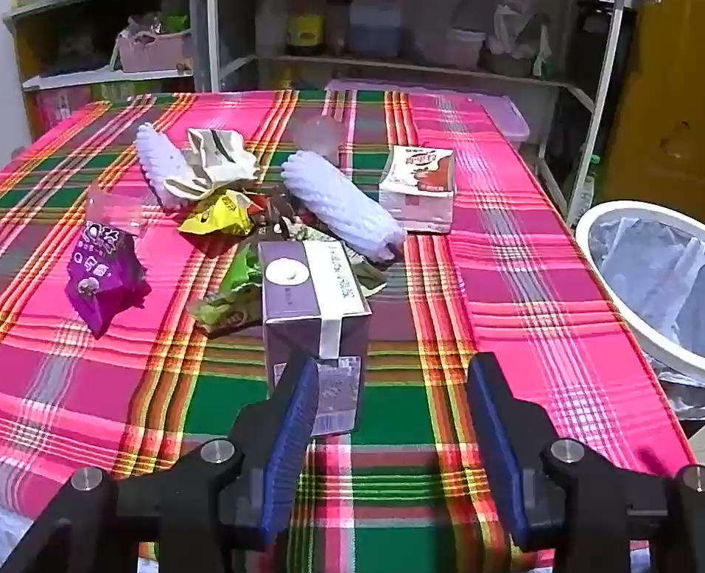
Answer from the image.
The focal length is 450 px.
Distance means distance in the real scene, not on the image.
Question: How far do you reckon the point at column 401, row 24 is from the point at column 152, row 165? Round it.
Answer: Around 111cm.

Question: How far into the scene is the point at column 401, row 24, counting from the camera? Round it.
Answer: Around 116cm.

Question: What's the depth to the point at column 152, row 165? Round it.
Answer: Around 33cm.

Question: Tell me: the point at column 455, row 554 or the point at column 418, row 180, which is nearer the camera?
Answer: The point at column 455, row 554.

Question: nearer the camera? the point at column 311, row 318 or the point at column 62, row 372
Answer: The point at column 311, row 318.

